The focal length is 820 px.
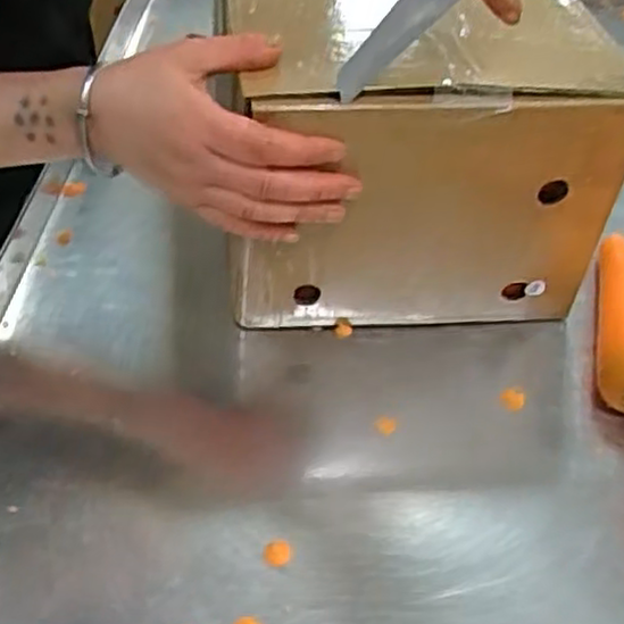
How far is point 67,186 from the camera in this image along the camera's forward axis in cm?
66.5

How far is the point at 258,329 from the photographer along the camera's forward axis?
561 mm

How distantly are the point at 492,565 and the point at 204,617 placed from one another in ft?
0.511

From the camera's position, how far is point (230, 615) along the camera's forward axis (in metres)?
0.407

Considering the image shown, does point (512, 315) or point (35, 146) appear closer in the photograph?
point (35, 146)

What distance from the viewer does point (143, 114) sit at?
1.463 ft

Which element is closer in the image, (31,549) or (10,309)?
(31,549)

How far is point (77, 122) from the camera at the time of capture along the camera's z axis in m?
0.472

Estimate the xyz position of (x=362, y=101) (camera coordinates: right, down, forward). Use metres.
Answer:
(0.027, -0.114, 0.449)

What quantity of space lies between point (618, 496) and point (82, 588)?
0.303 meters

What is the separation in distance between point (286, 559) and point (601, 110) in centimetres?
29.9

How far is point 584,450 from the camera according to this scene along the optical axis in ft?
1.681

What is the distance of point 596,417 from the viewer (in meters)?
0.532

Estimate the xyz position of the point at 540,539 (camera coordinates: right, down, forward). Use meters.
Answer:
(0.124, 0.124, 0.463)

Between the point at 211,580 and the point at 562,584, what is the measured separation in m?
0.183

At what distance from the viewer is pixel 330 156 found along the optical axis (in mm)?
452

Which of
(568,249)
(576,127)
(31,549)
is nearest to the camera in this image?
(31,549)

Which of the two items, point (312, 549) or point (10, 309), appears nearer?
point (312, 549)

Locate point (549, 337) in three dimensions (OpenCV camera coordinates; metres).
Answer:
(0.162, 0.017, 0.584)

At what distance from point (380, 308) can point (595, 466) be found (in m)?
0.165

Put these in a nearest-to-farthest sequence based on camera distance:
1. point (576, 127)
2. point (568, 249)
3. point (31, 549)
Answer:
point (31, 549) < point (576, 127) < point (568, 249)

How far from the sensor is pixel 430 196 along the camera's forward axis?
501 mm

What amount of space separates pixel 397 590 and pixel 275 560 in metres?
0.064
